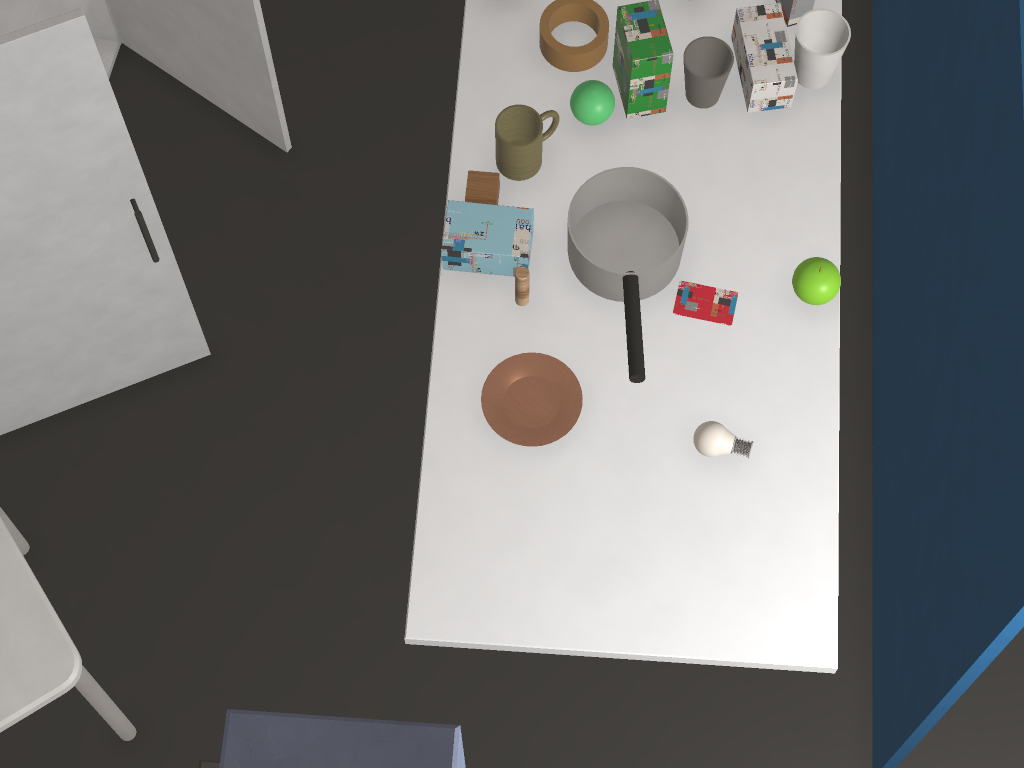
The plate @ column 531, row 399 has a depth from the camera of nine feet.
Of the box @ column 642, row 58 and the surface at column 414, row 438, the one sitting further away is the surface at column 414, row 438.
From the card @ column 705, row 303 to the plate @ column 531, row 399 it is one foot.
